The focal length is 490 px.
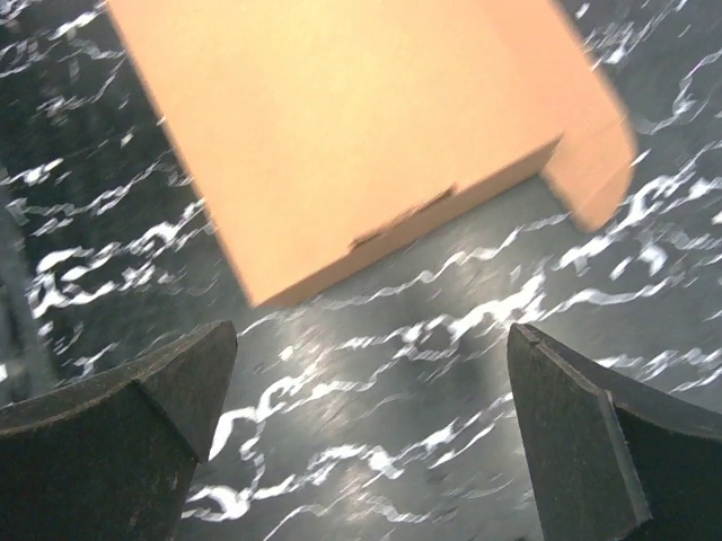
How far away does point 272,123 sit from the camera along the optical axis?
0.867ft

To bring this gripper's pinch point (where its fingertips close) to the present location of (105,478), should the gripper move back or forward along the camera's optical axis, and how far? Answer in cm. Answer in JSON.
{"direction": "back", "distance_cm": 6.5}

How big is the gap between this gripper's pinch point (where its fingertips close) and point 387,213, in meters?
0.11

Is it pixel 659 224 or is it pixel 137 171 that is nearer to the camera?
pixel 659 224

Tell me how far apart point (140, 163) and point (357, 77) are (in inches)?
6.95

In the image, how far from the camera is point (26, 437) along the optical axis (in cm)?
6.7

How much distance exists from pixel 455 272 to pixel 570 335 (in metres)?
0.08

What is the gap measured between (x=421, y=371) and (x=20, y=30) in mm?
379

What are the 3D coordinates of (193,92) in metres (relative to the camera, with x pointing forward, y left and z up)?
(0.274, 0.091, 0.097)

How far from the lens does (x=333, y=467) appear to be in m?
0.31

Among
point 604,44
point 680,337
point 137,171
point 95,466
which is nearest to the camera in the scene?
point 95,466

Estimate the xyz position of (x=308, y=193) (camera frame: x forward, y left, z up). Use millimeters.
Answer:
(257, 27, 40)

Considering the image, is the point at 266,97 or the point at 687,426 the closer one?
the point at 687,426

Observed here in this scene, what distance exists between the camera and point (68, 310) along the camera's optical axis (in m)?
0.35

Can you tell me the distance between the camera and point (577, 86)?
298 millimetres

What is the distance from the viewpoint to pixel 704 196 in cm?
28.0

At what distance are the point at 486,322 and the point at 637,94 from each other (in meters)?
0.17

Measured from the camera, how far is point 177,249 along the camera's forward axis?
1.105 ft

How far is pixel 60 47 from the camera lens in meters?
0.37

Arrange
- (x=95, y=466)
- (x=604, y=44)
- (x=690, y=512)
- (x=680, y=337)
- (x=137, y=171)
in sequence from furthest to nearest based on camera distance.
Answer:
(x=137, y=171) > (x=604, y=44) > (x=680, y=337) > (x=95, y=466) > (x=690, y=512)

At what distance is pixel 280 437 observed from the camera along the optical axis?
1.027 ft

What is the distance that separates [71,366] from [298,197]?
0.21 m

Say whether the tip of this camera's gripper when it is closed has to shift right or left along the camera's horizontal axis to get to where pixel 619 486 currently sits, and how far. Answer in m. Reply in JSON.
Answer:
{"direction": "right", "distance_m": 0.039}

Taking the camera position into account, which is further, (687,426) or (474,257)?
(474,257)

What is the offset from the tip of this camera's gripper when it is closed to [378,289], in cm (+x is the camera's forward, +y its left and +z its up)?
(16.1, -0.9, 0.7)

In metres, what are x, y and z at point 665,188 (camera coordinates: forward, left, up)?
(0.285, -0.185, 0.050)

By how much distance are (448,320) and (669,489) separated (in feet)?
0.79
